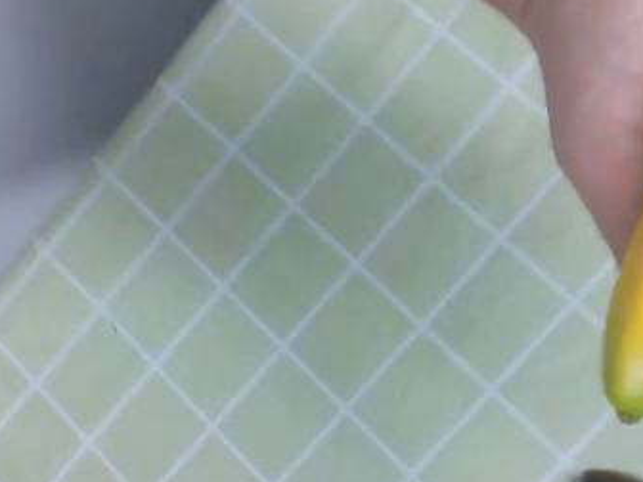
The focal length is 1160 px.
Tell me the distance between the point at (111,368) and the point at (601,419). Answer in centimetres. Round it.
22 centimetres
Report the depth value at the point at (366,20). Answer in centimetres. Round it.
52 centimetres
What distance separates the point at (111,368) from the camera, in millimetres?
538 millimetres
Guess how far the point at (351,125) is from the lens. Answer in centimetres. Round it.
51 centimetres
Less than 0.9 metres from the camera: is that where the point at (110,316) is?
Yes
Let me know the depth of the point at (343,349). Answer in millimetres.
500 millimetres
